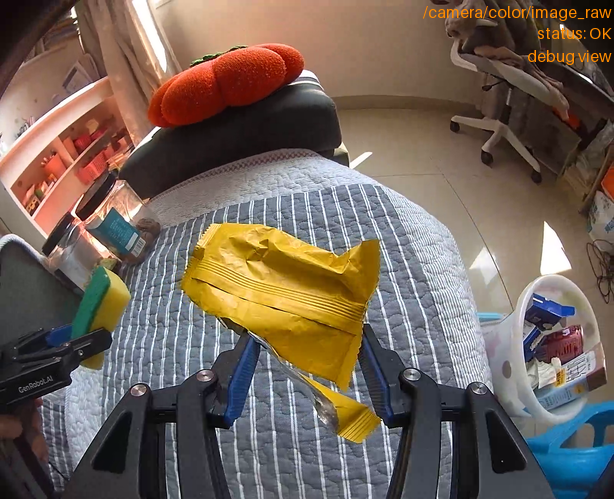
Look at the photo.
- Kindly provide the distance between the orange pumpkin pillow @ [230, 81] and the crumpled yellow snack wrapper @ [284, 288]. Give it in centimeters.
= 43.5
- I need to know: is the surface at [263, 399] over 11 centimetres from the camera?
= Yes.
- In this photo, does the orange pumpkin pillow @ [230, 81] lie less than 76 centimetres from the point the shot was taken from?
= Yes.
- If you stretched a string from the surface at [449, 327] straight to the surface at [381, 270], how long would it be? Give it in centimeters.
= 11.1
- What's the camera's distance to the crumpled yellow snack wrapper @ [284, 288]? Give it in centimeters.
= 10.3
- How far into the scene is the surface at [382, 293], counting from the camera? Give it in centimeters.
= 27.0
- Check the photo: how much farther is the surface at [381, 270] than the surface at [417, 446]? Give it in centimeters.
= 24.4
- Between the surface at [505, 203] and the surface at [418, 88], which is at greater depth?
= surface at [418, 88]
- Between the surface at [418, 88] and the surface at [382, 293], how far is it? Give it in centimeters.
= 164.2
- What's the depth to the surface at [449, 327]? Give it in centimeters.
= 23.2
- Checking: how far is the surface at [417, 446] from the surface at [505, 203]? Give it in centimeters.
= 104.8
